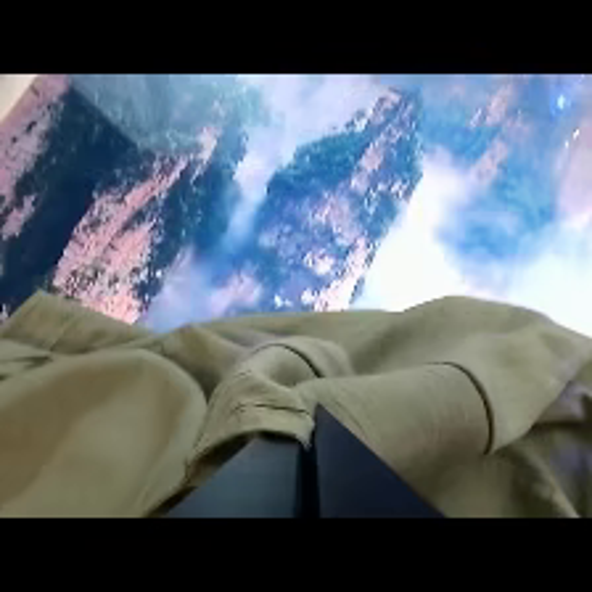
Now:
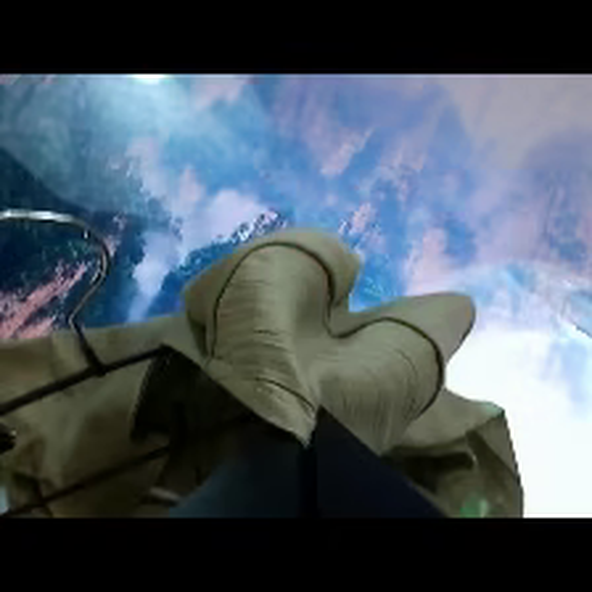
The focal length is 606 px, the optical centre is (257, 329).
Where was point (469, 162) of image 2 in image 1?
out of view
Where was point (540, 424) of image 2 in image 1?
out of view
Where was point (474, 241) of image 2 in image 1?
out of view
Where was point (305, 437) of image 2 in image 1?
on the gripper
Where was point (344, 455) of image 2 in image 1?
on the gripper
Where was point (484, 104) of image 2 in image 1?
out of view
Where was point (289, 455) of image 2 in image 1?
on the gripper
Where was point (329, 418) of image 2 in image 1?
on the gripper
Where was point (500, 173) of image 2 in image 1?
out of view
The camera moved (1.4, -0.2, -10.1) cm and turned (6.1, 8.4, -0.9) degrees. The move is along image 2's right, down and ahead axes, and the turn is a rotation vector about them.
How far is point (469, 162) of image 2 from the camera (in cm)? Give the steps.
Same point in image 1: out of view, so can't triangulate
Depth by eye ≈ 53.6 cm
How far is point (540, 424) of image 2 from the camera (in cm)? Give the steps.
Same point in image 1: out of view, so can't triangulate
Depth by eye ≈ 45.1 cm
